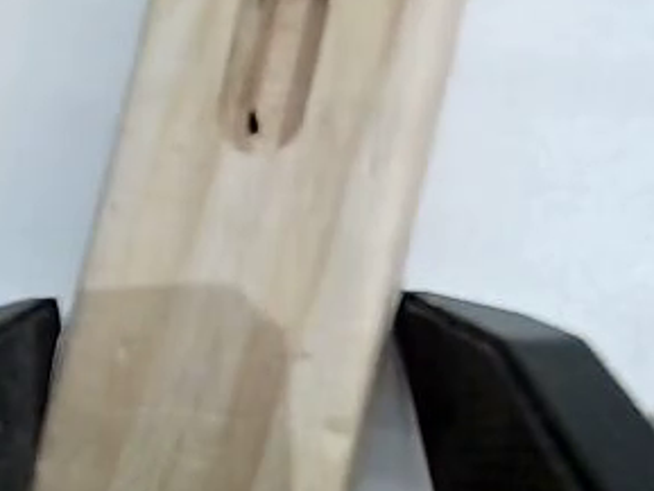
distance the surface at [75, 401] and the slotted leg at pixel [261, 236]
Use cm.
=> 3.2 centimetres
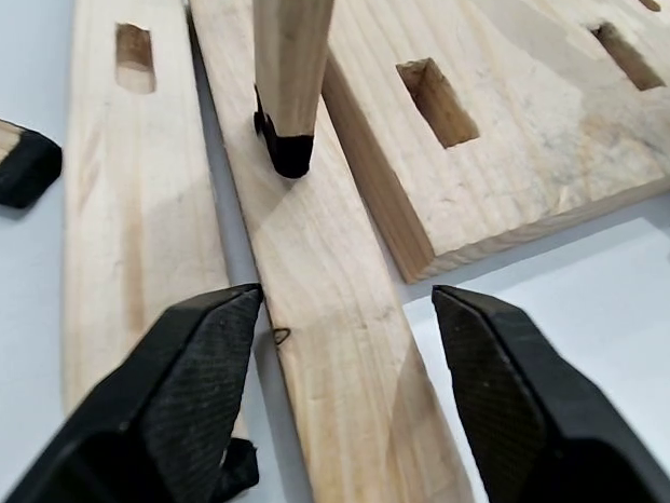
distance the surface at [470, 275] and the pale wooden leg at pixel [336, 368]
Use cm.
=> 6.4 centimetres
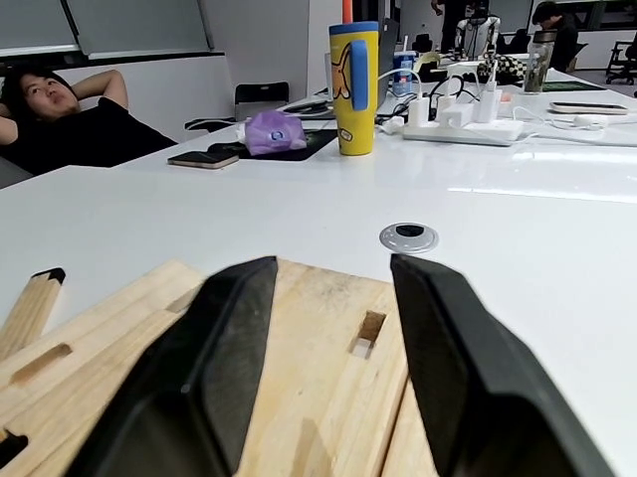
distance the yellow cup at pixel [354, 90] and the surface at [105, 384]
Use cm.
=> 49.6 centimetres
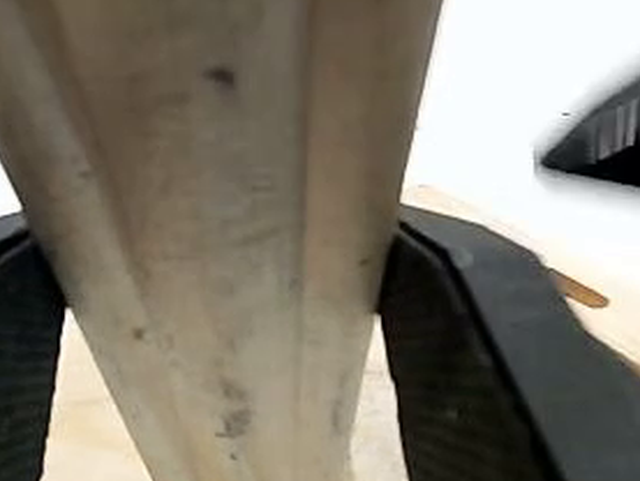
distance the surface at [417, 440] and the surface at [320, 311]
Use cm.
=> 1.8 centimetres
